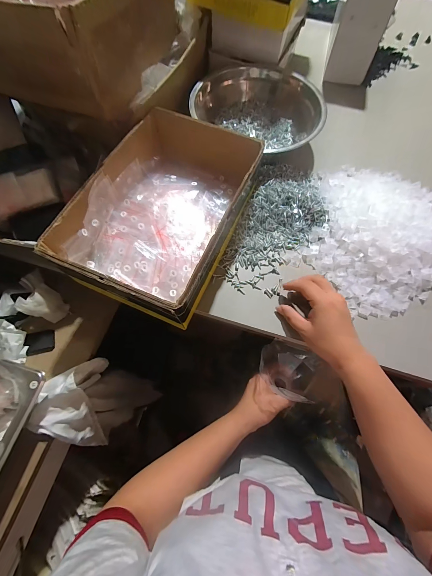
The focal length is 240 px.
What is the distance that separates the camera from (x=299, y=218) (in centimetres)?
42.7

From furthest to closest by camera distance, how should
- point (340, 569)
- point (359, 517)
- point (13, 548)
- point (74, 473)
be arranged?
point (74, 473)
point (13, 548)
point (359, 517)
point (340, 569)

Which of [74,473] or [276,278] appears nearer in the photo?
[276,278]

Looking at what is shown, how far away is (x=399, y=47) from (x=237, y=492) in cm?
110.5

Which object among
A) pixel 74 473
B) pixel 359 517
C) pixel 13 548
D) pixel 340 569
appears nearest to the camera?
pixel 340 569

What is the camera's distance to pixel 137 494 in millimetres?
320

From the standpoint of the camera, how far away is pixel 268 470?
0.397 meters

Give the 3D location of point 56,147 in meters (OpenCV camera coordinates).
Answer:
(-0.282, -0.248, 0.430)

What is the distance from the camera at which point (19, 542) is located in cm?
39.2

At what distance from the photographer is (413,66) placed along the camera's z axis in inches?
25.23

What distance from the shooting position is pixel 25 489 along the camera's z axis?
1.184 ft

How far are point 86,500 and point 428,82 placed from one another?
1273 mm

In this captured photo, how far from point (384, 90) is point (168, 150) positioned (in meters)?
0.580

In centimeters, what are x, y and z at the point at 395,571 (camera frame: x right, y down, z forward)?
(15.7, 24.9, 21.3)

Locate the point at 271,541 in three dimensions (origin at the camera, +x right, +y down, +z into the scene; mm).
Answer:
(54, 249, 238)

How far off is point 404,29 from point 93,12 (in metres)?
0.910

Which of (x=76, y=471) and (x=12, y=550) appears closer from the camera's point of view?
(x=12, y=550)

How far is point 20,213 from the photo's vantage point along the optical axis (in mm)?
362

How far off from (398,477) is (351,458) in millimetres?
200

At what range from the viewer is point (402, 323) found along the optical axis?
1.603 feet

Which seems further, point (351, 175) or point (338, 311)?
point (351, 175)

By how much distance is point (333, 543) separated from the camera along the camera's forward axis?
235mm

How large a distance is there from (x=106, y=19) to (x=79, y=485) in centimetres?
85.4
